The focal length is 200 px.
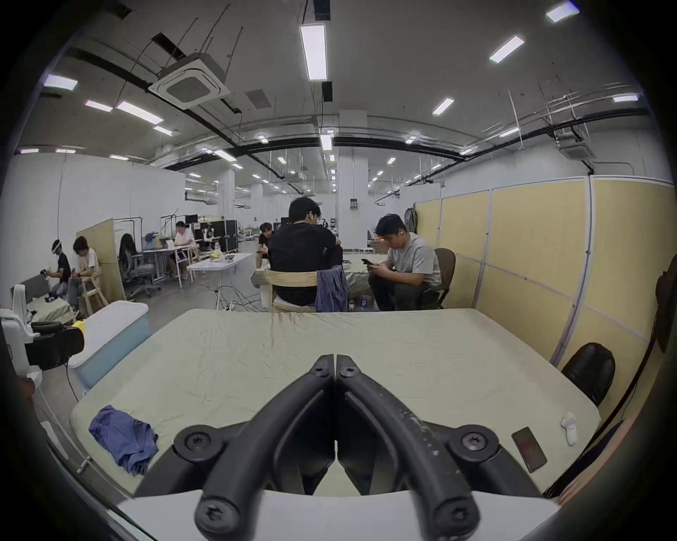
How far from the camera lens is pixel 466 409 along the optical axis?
445 millimetres

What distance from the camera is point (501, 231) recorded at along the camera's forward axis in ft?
4.027

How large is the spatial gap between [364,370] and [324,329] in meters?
0.354

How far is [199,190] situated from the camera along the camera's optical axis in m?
6.420

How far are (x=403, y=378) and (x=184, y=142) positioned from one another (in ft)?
31.490

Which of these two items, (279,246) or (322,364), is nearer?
(322,364)

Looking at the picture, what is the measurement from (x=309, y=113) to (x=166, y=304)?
23.252ft

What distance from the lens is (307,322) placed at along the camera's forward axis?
1057 mm

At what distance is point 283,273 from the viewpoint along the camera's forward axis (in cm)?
123.1

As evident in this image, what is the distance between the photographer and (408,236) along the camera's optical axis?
1.481m

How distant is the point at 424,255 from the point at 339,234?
541.0 cm

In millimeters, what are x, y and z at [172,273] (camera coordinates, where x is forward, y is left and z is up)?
(3597, 3857, -57)

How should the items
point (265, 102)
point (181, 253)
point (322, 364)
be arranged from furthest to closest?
point (265, 102) > point (181, 253) > point (322, 364)

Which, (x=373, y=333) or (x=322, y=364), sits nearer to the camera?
(x=322, y=364)

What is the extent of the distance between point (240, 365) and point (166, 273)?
4.700 meters

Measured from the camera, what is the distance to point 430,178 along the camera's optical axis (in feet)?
26.715

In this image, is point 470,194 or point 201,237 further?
point 201,237

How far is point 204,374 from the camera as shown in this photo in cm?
59.2

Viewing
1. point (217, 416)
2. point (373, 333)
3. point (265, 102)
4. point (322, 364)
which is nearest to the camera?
point (322, 364)

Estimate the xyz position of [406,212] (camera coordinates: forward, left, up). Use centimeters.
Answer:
(317.2, -114.7, 99.1)

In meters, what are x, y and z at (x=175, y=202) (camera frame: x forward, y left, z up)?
(4.629, 5.096, 2.133)

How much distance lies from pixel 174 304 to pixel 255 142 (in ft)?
19.255

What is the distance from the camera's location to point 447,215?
2134 millimetres
